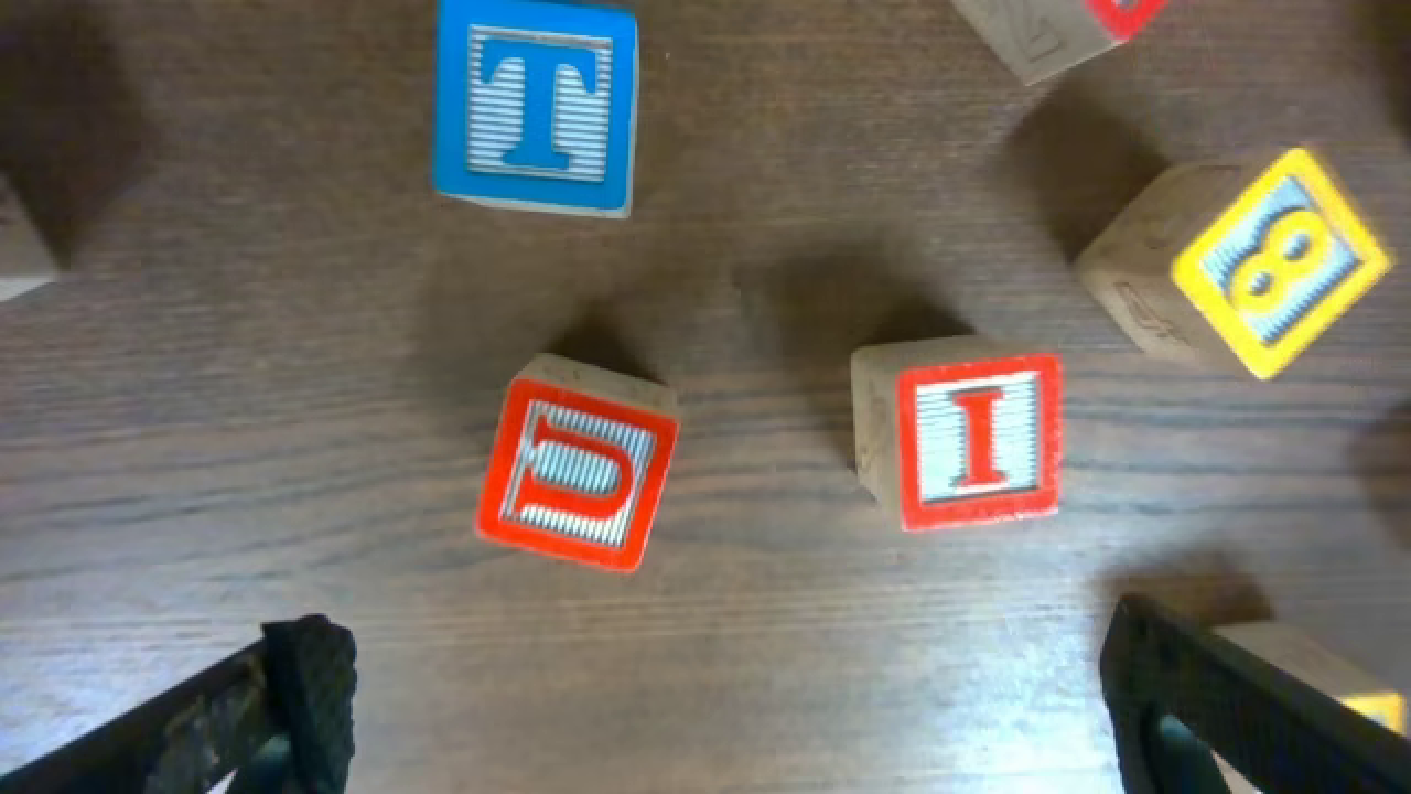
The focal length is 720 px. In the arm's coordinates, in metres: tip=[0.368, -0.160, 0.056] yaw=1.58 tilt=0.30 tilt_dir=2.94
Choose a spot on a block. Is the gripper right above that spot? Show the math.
Block: pixel (536, 58)
Spot straight below the gripper: (684, 503)
Offset right in the picture ≈ -0.024 m
Offset up in the picture ≈ 0.083 m
Picture right, in the arm's axes = (cos(yaw), sin(yaw)) = (cos(1.58), sin(1.58)) = (-0.009, 1.000)
Picture up, in the arm's axes = (-sin(yaw), cos(yaw)) = (-1.000, -0.009)
Move = offset right × picture right + offset up × picture up = -0.024 × (-0.009, 1.000) + 0.083 × (-1.000, -0.009) = (-0.083, -0.025) m
Target = tip + move = (0.368, -0.160) + (-0.083, -0.025) = (0.285, -0.185) m
Length of the move = √((-0.083)² + (-0.025)²) = 0.087 m
Lined up (within 0.02 m)? 0.087 ≥ 0.02, so no
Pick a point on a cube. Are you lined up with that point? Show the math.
Cube: pixel (957, 398)
Spot straight below the gripper: (684, 503)
Offset right in the picture ≈ 0.047 m
Offset up in the picture ≈ 0.029 m
Picture right, in the arm's axes = (cos(yaw), sin(yaw)) = (cos(1.58), sin(1.58)) = (-0.009, 1.000)
Picture up, in the arm's axes = (-sin(yaw), cos(yaw)) = (-1.000, -0.009)
Move = offset right × picture right + offset up × picture up = 0.047 × (-0.009, 1.000) + 0.029 × (-1.000, -0.009) = (-0.029, 0.047) m
Target = tip + move = (0.368, -0.160) + (-0.029, 0.047) = (0.339, -0.113) m
Length of the move = √((-0.029)² + 0.047²) = 0.055 m
Lined up (within 0.02 m)? 0.055 ≥ 0.02, so no
